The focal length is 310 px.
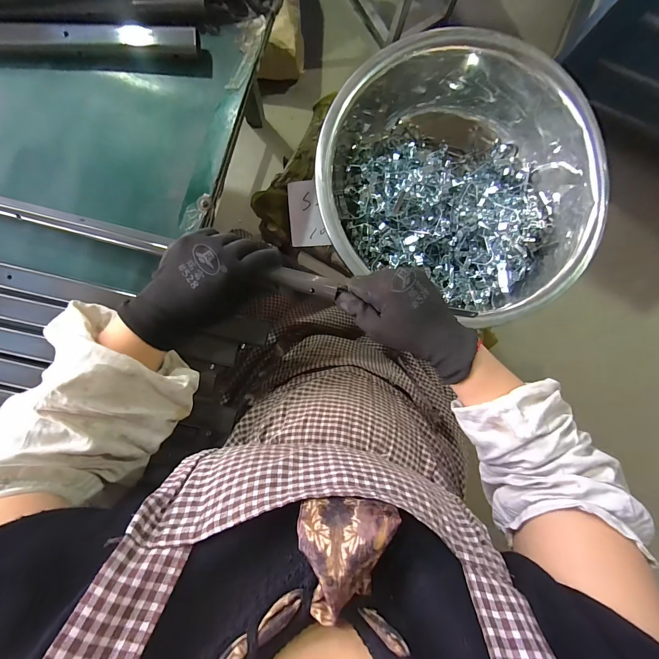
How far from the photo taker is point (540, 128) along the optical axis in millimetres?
454

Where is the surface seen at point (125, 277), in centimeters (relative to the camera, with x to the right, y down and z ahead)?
(-23.6, -6.0, 35.7)

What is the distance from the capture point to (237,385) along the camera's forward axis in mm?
470

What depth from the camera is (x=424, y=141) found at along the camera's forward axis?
504 millimetres

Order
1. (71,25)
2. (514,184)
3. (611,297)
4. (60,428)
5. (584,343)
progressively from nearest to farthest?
(60,428) → (71,25) → (514,184) → (611,297) → (584,343)

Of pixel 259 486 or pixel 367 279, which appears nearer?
pixel 259 486

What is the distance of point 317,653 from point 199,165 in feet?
1.422

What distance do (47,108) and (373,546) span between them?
0.548 metres

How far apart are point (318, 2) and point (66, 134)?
1.218 m

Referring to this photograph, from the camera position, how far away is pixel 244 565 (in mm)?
174

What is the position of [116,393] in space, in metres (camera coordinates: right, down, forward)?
(-0.186, 0.056, 0.269)

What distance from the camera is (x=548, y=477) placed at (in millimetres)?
273

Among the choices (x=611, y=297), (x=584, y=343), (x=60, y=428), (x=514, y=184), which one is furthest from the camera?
(x=584, y=343)

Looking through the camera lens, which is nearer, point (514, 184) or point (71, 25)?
point (71, 25)

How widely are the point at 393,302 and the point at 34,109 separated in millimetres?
468

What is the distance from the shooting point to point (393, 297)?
0.944 ft

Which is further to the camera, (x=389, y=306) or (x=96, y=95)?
(x=96, y=95)

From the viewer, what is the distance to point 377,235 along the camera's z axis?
441 millimetres

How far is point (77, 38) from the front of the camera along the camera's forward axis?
13.54 inches

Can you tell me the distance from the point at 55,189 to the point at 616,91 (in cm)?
194.1

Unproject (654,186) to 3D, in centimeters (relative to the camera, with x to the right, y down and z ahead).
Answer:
(142.0, -62.5, 134.8)

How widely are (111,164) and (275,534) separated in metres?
0.422

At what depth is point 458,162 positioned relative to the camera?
0.498m
